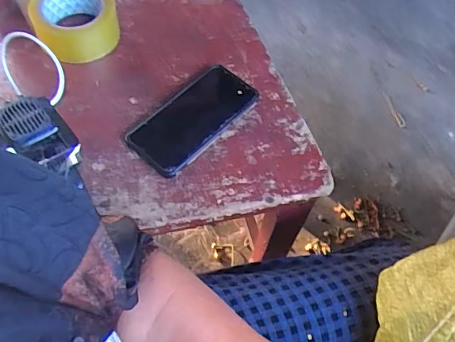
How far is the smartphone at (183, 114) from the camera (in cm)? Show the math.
Opposite edges: (144, 160), (244, 81)
Physical size across the line of sight ≈ 16.5 cm
Apparent size = √((244 - 144)² + (160 - 81)²) = 127 px
Focal length ≈ 450 px
Distance from the camera = focal length · physical size / apparent size = 450 · 16.5 / 127 = 58.5 cm
